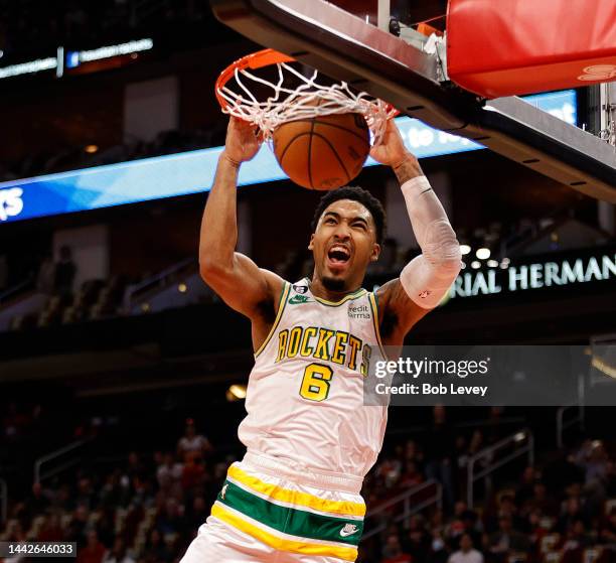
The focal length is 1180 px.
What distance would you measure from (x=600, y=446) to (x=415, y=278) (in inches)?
380

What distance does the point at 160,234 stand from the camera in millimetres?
24859

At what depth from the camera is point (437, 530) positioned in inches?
500

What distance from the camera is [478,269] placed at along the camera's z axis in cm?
1708

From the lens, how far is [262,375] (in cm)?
464

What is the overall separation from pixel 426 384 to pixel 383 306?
7320 millimetres

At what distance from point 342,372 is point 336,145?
35.3 inches

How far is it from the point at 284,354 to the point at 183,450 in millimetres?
13042

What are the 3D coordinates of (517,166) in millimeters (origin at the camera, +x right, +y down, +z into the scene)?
(3871, -2117, 21688)

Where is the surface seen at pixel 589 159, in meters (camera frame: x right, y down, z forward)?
(1.17, -0.50, 4.87)

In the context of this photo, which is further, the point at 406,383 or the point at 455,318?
the point at 455,318

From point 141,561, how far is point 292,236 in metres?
11.5

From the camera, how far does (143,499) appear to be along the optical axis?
651 inches

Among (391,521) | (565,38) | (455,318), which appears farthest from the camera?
(455,318)

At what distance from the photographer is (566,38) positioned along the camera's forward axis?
430 cm

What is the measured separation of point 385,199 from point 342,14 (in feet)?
60.3

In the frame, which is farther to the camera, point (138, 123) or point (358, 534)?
point (138, 123)

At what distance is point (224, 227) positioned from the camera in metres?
4.59

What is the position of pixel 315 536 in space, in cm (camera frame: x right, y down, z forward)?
(3, 96, 445)

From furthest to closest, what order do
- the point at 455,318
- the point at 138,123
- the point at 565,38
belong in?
the point at 138,123
the point at 455,318
the point at 565,38

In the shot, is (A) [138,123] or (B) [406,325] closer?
(B) [406,325]

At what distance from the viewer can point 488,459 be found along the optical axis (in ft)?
48.6

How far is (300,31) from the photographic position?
382 centimetres
